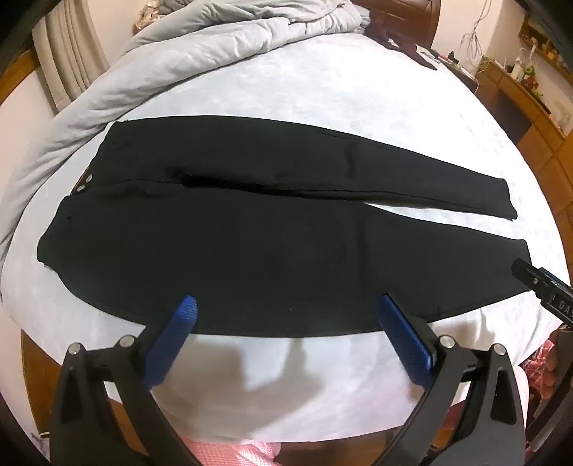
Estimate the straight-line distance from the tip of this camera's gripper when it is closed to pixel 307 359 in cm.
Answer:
13.1

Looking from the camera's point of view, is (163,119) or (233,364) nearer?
(233,364)

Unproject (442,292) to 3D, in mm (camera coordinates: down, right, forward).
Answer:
(75, 214, 246)

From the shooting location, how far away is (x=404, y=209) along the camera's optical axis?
31.5 cm

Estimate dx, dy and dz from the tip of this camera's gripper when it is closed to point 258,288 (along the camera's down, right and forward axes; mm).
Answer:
(19, -31, 106)

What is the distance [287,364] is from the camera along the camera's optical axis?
212mm

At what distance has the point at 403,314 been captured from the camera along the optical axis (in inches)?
3.56

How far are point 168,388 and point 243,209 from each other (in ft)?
0.799

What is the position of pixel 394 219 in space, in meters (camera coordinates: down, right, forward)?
(-0.026, 0.152, 0.290)

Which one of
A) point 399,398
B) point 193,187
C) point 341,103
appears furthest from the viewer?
point 341,103

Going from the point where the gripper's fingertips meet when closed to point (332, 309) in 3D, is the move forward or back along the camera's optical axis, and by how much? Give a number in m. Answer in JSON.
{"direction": "forward", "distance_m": 0.103}

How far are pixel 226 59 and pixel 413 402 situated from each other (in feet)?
2.897

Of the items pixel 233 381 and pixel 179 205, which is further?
pixel 179 205

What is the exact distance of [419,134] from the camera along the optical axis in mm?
427

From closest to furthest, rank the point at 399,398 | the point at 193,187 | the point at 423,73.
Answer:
1. the point at 399,398
2. the point at 193,187
3. the point at 423,73

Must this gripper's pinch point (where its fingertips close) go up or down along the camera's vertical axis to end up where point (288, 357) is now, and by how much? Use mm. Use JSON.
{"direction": "down", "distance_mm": 94}

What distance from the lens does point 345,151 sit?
1.145ft

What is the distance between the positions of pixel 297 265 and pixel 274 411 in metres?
0.171

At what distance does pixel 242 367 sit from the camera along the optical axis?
8.12 inches

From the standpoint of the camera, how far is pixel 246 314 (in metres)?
0.224

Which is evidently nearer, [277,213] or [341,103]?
[277,213]

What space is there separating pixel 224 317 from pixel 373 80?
0.761 m

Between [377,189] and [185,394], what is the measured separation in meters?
0.376

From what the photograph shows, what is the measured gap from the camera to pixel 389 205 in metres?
0.315

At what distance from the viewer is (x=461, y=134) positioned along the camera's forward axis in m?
0.458

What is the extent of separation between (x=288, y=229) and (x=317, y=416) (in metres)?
0.227

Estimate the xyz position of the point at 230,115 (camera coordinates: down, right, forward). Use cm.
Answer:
(-24.9, -11.5, 39.3)
